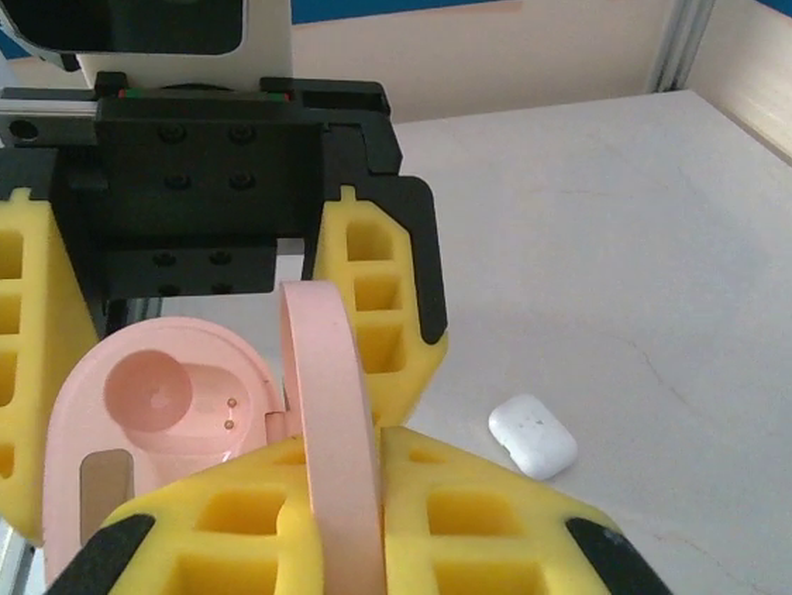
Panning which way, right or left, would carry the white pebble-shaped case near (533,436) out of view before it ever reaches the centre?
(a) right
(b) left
(b) left
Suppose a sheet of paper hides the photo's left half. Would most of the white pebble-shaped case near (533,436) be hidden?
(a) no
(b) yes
(a) no
